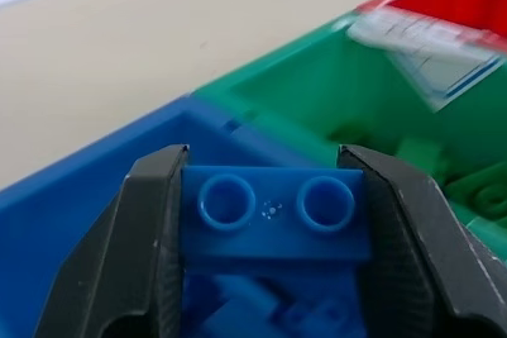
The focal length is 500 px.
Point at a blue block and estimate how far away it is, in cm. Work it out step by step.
Position in the image: (262, 222)
Opposite edges: (274, 273), (276, 169)
Size in the image = √((276 − 274)² + (273 − 169)²) = 104 px
Actual size ≈ 1.8 cm
Depth = focal length × actual size ÷ size in the image = 500 × 1.8 ÷ 104 = 8.7 cm
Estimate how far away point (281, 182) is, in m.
0.084
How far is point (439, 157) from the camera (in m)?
0.256
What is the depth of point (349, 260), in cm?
8.1
